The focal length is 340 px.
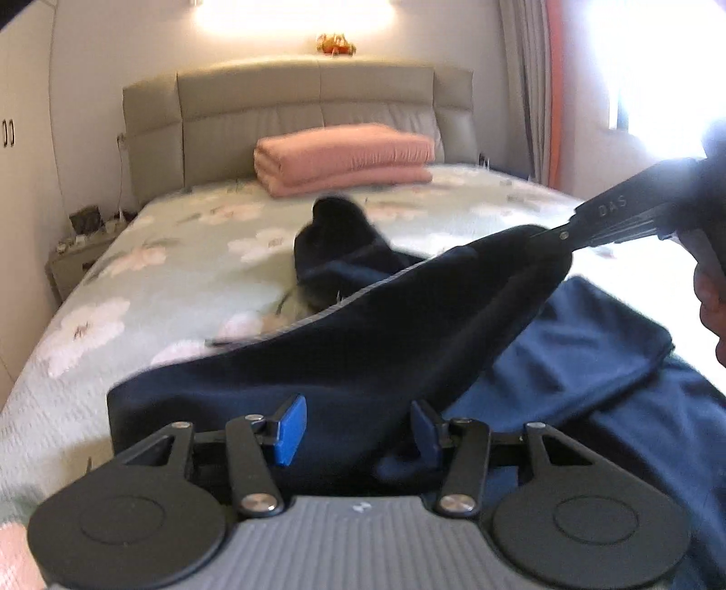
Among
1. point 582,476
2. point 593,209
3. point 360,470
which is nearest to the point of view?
point 582,476

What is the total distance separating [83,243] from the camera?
1.15 m

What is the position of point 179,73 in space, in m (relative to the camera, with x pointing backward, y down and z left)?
(-1.087, -1.157, 0.851)

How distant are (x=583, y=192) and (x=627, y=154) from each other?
16.66 inches

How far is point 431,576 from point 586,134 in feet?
7.49

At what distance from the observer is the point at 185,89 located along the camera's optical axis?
3.661 ft

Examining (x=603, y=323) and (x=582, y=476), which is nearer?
(x=582, y=476)

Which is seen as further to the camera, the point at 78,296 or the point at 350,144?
the point at 350,144

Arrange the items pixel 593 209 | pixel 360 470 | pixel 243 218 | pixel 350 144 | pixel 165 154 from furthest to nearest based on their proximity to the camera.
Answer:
pixel 165 154, pixel 350 144, pixel 243 218, pixel 360 470, pixel 593 209

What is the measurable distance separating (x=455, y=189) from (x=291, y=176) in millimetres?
572

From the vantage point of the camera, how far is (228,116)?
1253mm

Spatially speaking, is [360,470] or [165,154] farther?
[165,154]

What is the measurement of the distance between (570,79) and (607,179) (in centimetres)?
68.4

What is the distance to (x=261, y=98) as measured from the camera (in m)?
1.27

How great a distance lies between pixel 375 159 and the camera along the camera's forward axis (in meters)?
1.10

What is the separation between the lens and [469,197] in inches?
39.95

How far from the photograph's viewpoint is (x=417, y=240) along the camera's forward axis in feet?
2.08

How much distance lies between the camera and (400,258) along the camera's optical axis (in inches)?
16.00

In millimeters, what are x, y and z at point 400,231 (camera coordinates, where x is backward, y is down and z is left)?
(-689, -188, -82)

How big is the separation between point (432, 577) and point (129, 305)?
0.55 metres

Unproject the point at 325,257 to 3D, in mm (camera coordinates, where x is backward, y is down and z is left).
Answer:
(-483, -92, 52)

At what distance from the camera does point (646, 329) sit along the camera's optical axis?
304mm

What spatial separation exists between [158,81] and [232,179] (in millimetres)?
658
